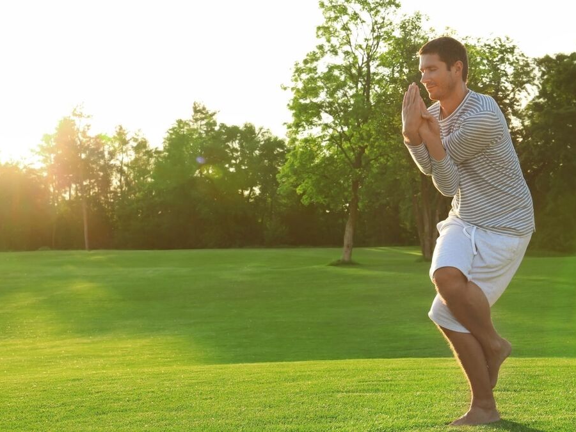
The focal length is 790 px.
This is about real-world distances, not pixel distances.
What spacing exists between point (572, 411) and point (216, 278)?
95.0 ft

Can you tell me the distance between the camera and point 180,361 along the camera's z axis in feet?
45.0

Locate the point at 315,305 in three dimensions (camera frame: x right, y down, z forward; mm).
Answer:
(839, 2761, 24205)

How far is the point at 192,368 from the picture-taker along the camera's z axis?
328 inches

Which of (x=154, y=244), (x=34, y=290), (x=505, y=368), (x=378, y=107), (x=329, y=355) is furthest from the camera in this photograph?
(x=154, y=244)

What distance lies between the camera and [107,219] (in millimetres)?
78405

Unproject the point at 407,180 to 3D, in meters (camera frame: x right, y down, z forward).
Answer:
(6.17, -1.82, 40.43)

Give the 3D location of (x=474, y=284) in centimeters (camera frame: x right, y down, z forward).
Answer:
(101, 37, 422)

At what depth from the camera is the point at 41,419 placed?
5.06 metres

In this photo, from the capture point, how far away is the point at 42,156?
7621cm

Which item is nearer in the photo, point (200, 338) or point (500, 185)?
point (500, 185)

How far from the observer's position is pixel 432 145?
163 inches

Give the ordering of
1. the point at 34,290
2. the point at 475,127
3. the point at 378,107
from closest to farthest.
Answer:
1. the point at 475,127
2. the point at 34,290
3. the point at 378,107

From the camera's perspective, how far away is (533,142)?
52.0m

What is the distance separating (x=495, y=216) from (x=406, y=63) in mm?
34518

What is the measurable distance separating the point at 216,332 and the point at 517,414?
585 inches

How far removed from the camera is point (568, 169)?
5171 cm

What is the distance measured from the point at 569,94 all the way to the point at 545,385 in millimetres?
52664

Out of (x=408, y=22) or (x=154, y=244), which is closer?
(x=408, y=22)

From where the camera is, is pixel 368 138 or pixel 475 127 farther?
pixel 368 138

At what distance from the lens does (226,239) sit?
7758cm

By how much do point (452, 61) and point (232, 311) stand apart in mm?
19862

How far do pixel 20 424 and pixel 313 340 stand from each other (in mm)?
12385
